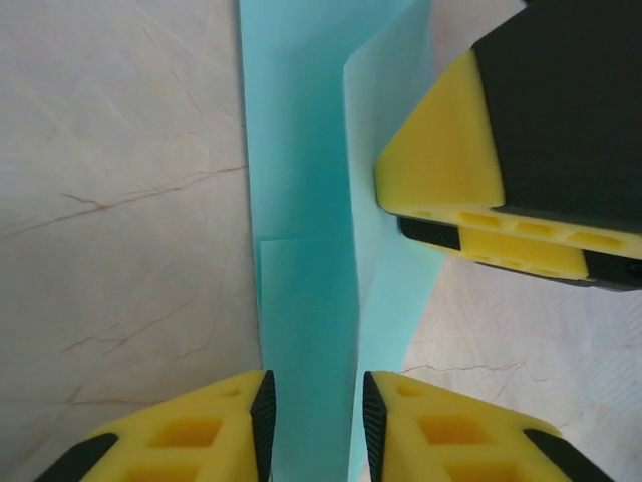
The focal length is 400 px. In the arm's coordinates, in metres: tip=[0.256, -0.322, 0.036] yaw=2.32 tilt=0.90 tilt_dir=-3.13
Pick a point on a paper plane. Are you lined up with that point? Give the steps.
Paper plane: pixel (301, 202)
Spot straight below the gripper: (275, 380)
Error right in the image ~ 0.007 m
Error up in the image ~ 0.051 m
Image right, in the arm's axes = (cos(yaw), sin(yaw)) = (cos(2.32), sin(2.32)) = (-0.681, 0.732)
Image up, in the arm's axes = (-sin(yaw), cos(yaw)) = (-0.732, -0.681)
Move = error right * image right + error up * image up = 0.007 * (-0.681, 0.732) + 0.051 * (-0.732, -0.681) = (-0.042, -0.030) m
Target = tip + move = (0.256, -0.322) + (-0.042, -0.030) = (0.214, -0.352) m
Length of the move = sqrt((-0.042)**2 + (-0.030)**2) = 0.052 m
Lined up (within 0.02 m)? 0.052 >= 0.02, so no
